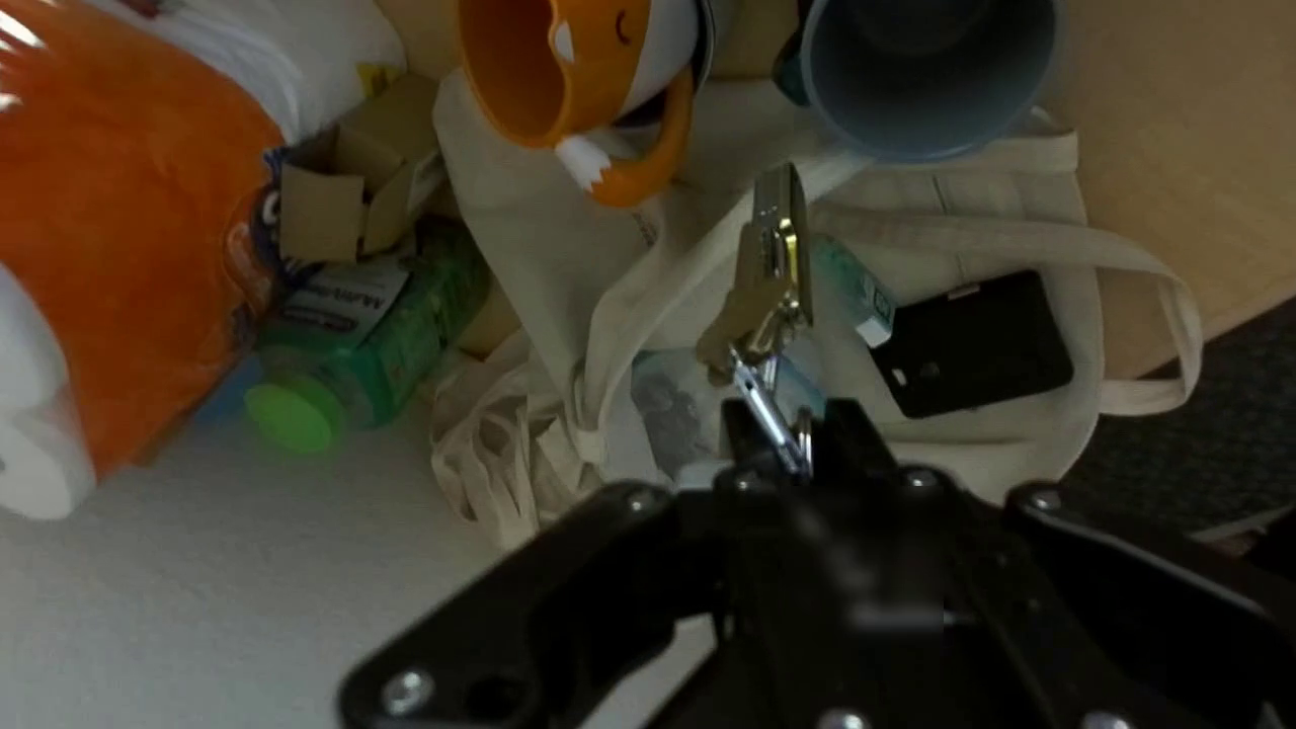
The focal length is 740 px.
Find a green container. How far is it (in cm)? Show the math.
Pixel: (357, 337)
Endpoints: (312, 279), (417, 384)
Size in pixels = √((417 − 312)² + (384 − 279)²) = 148 px
Real size ≈ 9.7 cm
Distance from the camera = focal length × real size ÷ size in pixels = 740 × 9.7 ÷ 148 = 48.5 cm
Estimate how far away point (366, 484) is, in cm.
65.6
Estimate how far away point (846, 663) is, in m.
0.08
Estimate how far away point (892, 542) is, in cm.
11.3
